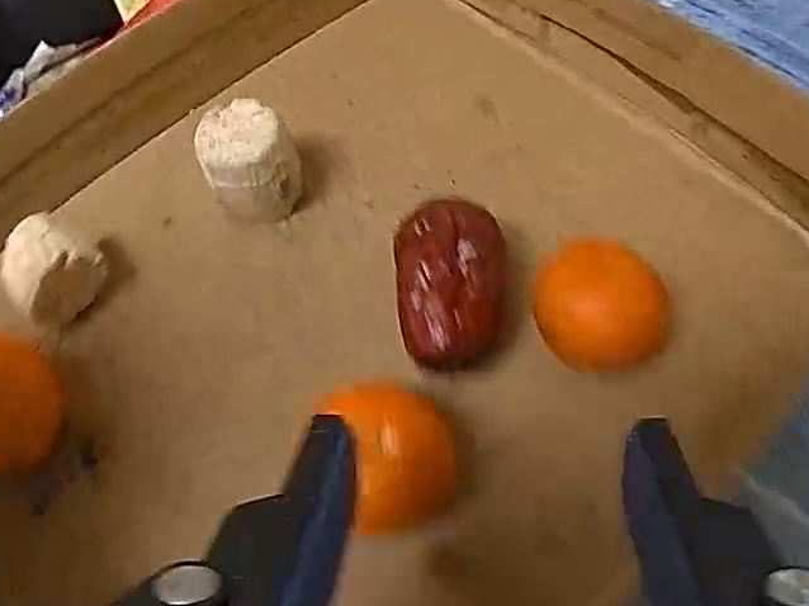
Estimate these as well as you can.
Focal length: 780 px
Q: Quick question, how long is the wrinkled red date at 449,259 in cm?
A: About 4.1 cm.
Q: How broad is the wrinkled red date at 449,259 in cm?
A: 2.5 cm wide.
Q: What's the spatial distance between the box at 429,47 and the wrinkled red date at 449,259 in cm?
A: That's roughly 10.7 cm.
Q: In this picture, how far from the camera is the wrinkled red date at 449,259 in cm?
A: Roughly 18.1 cm from the viewpoint.
